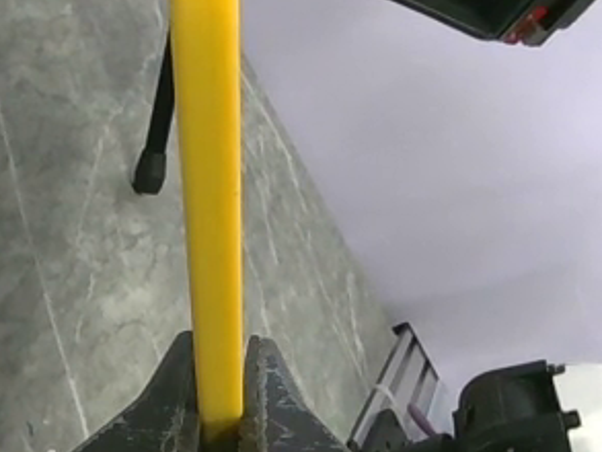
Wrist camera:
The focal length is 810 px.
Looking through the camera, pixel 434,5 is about 31.4 cm away.
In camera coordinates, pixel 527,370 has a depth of 54.5 cm.
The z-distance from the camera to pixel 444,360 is 85.4 cm.
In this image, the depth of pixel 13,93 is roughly 42.1 cm.
